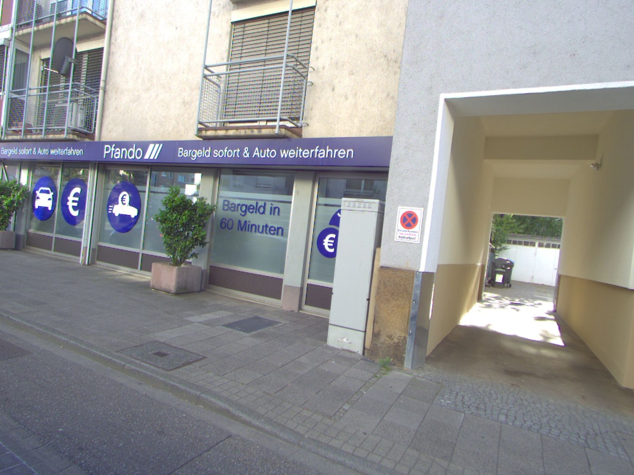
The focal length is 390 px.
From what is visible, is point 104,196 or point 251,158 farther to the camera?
point 104,196

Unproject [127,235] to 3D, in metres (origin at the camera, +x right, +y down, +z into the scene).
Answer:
(-4.48, -0.04, 9.12)

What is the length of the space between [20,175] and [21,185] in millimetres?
641

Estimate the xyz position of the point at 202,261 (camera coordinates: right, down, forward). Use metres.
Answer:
(-2.35, 0.48, 7.91)

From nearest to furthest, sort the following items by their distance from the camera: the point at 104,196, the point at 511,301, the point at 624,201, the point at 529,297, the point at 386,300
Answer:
the point at 386,300, the point at 624,201, the point at 104,196, the point at 511,301, the point at 529,297

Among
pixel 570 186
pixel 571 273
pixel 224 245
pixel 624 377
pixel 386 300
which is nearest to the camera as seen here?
pixel 386 300

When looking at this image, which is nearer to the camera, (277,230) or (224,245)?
(277,230)

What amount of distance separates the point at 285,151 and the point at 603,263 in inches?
224

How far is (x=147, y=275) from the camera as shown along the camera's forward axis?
8726 mm

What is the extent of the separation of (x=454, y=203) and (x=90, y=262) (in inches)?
334

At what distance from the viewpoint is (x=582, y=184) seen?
10198 millimetres

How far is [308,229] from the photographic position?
6.88 meters

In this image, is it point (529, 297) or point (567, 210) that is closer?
point (567, 210)

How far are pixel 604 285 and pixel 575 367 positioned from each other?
6.10ft

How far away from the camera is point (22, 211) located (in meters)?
11.0

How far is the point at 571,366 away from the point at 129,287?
7.55m

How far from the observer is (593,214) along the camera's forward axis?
820cm

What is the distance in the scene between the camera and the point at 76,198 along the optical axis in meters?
10.1

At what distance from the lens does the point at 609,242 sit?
21.5ft

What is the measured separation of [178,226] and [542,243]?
85.1 feet

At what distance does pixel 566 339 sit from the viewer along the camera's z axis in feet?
26.0

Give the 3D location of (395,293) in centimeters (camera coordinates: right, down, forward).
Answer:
(93, 64, 464)

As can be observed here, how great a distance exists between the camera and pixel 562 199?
12.9 metres
